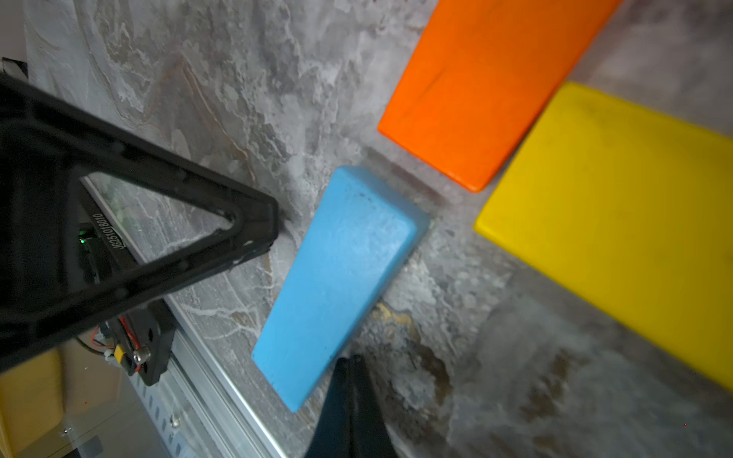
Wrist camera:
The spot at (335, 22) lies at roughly 8.0 centimetres from the camera.
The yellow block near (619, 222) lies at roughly 4.3 centimetres from the camera.
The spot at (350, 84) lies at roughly 8.0 centimetres from the camera.
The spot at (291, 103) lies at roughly 9.3 centimetres from the camera.
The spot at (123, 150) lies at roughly 7.1 centimetres from the camera.
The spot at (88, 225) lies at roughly 19.3 centimetres from the camera.
